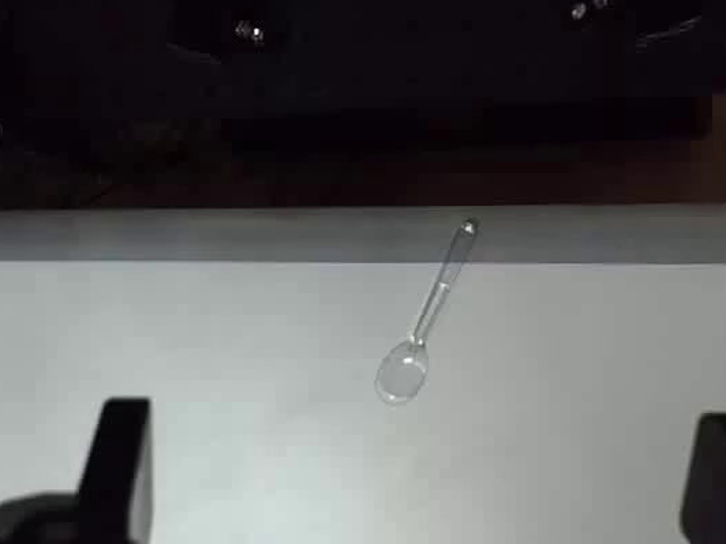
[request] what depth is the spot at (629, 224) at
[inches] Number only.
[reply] 23.9
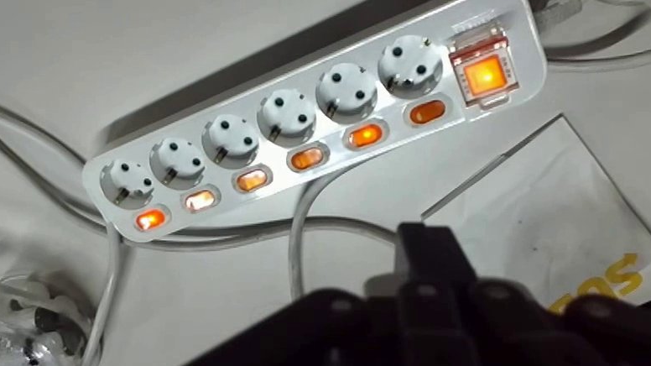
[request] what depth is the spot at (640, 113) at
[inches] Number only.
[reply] 17.1
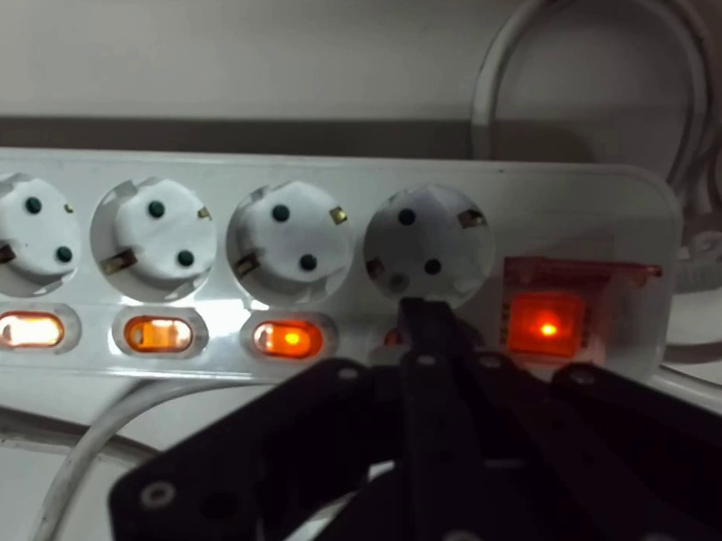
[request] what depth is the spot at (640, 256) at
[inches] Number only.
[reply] 6.9
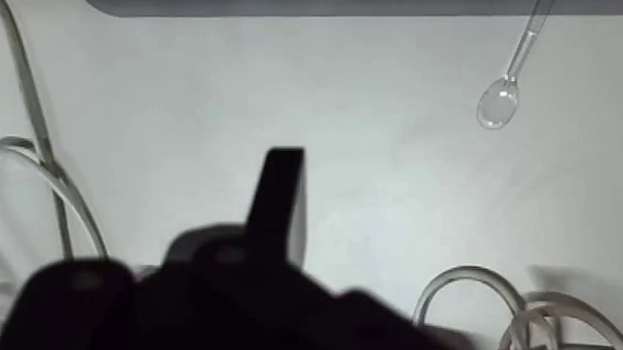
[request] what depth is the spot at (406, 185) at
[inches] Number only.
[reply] 25.3
